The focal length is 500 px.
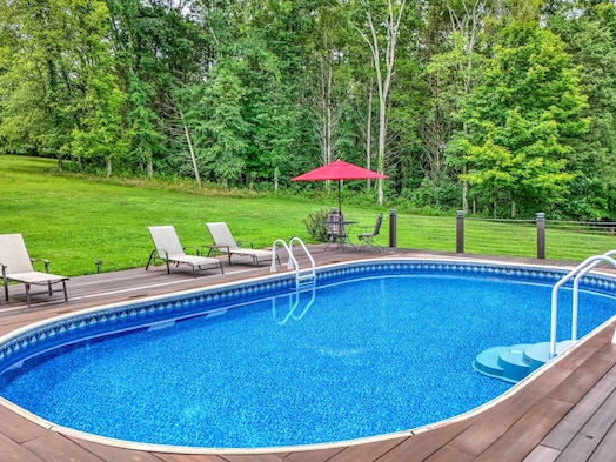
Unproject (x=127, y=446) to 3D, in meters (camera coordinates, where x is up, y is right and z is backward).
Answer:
(-1.09, -0.92, -2.55)

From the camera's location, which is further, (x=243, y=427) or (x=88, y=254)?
(x=88, y=254)

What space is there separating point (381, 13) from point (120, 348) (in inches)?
814

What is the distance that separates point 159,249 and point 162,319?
6.60ft

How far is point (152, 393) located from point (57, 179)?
59.8 feet

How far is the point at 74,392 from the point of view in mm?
4288

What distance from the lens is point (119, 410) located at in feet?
12.7

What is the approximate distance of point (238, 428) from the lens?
3550 millimetres

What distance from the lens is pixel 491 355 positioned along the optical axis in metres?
4.92

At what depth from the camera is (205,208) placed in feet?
52.8

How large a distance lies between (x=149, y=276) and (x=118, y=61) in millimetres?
16938

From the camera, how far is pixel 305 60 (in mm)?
24354

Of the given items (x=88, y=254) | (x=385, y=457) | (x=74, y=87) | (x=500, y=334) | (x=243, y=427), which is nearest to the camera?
(x=385, y=457)

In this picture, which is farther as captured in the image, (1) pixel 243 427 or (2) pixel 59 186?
(2) pixel 59 186

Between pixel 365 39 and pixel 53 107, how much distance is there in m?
13.6

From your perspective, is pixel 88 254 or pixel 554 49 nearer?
pixel 88 254

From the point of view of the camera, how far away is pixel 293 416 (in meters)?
3.74

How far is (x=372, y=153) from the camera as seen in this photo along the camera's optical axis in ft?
80.3

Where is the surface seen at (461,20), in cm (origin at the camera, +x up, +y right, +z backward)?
(958, 699, -2230)

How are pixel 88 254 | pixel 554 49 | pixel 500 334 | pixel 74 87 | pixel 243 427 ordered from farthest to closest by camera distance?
pixel 74 87 → pixel 554 49 → pixel 88 254 → pixel 500 334 → pixel 243 427

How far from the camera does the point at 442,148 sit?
903 inches

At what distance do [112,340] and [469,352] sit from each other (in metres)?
3.95

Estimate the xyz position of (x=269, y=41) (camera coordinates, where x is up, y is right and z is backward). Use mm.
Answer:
(8808, -1773, -22935)
